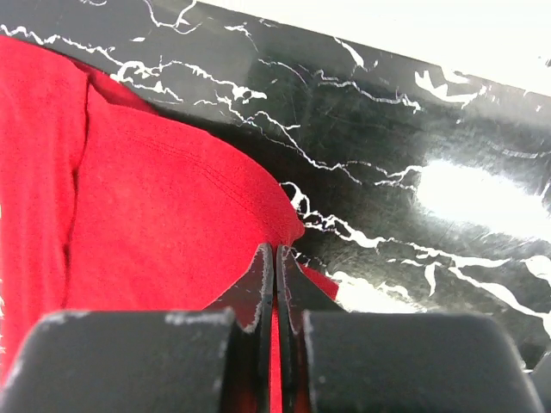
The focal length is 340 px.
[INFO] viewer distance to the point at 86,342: 32 mm
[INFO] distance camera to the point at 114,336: 33 mm
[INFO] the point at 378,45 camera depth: 206 mm
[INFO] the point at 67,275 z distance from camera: 332 mm
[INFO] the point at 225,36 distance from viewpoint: 237 mm
